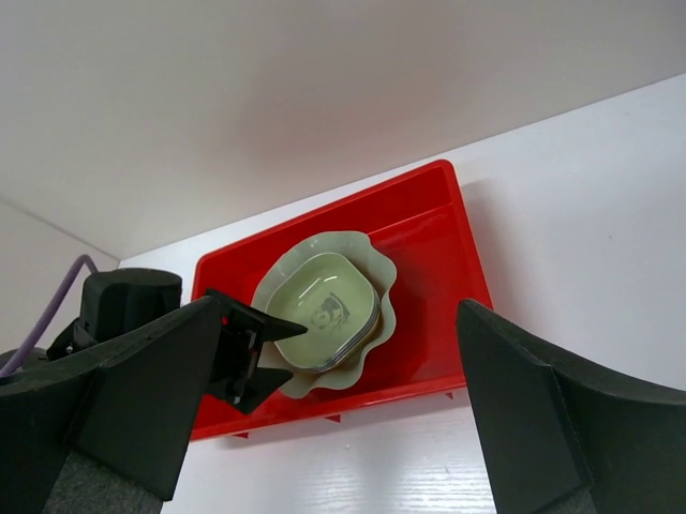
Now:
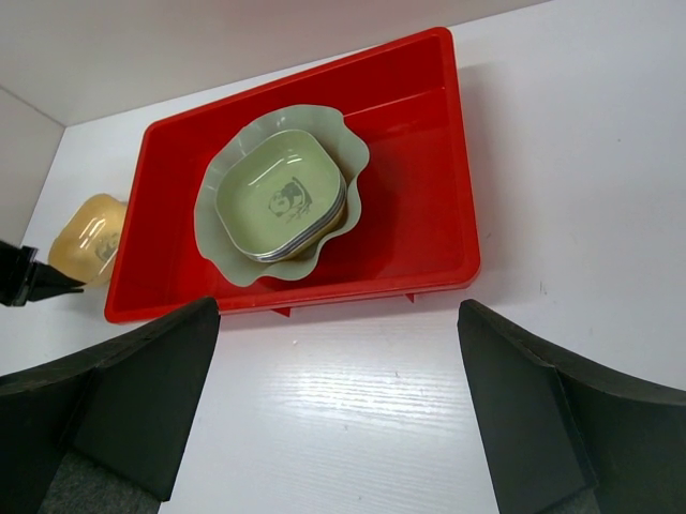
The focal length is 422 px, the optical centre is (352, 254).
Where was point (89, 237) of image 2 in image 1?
hidden
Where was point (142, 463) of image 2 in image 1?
on the gripper
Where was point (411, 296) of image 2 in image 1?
[449, 393]
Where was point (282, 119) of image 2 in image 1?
[315, 243]
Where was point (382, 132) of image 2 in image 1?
[403, 245]
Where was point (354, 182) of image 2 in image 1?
[386, 295]
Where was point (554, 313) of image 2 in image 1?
hidden
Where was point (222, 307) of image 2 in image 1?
[280, 420]
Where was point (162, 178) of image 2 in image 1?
hidden
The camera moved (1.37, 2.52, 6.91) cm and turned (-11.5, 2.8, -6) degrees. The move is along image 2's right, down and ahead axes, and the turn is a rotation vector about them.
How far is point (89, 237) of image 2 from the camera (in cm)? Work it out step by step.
Same point in image 1: hidden, so can't triangulate
Depth by eye ≈ 65.8 cm
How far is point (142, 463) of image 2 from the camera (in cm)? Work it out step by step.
Same point in image 1: it moves with the camera, so can't triangulate
Depth by eye ≈ 9.7 cm
